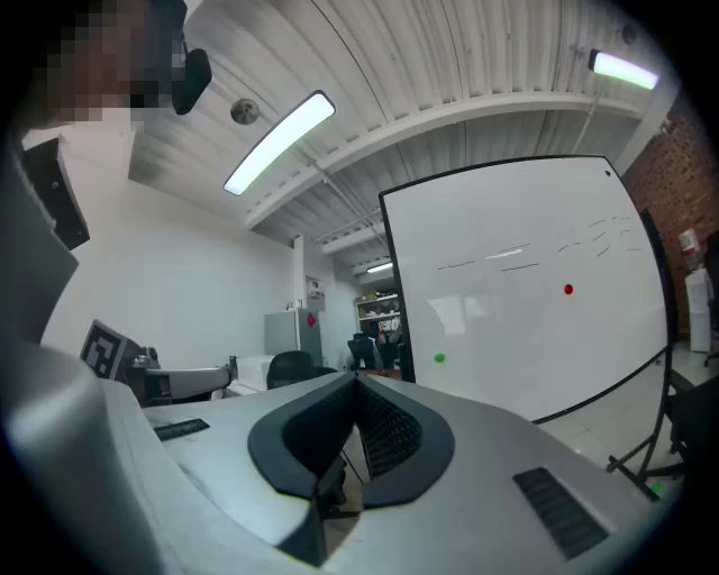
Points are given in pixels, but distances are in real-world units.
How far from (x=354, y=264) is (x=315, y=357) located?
140.02 inches

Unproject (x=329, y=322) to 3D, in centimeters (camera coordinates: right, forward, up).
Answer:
(-59.2, 362.5, -78.7)

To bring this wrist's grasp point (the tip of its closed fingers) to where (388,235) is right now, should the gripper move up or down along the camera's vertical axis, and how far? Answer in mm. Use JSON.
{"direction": "up", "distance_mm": 269}

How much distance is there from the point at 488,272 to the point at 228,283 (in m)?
2.849

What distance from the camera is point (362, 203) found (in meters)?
2.791

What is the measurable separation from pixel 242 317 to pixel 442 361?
262.3 centimetres

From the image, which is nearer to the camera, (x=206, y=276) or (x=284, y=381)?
(x=284, y=381)

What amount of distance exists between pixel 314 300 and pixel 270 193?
81.38 inches

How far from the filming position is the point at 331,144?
5.422 ft

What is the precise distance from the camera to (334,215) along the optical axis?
3.004 meters

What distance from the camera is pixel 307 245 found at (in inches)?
138.31

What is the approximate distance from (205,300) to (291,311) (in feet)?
3.926

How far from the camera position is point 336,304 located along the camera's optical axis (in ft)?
13.196

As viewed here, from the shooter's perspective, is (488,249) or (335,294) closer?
(488,249)

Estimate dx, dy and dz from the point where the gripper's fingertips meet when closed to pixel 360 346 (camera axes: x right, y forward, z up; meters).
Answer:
(0.069, 3.165, -1.135)

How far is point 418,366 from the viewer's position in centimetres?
54.4

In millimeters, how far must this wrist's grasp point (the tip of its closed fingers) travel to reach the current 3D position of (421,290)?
545

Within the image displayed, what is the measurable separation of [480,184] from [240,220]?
3.247m

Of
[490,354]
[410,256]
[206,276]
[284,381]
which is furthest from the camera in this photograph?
[206,276]

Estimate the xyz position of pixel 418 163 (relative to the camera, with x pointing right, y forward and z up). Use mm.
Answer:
(873, 2026, 1753)

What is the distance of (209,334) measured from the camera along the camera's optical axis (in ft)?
5.740

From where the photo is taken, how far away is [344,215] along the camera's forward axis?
10.028 ft

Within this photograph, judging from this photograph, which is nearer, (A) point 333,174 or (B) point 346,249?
(A) point 333,174

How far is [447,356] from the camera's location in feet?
1.683

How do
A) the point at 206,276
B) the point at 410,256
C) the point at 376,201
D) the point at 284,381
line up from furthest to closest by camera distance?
the point at 376,201 > the point at 206,276 > the point at 284,381 > the point at 410,256

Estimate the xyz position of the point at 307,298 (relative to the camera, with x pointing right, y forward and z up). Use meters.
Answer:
(-0.950, 3.175, -0.219)

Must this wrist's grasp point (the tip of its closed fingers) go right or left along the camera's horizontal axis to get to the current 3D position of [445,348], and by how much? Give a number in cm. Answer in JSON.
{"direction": "right", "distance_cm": 30.8}
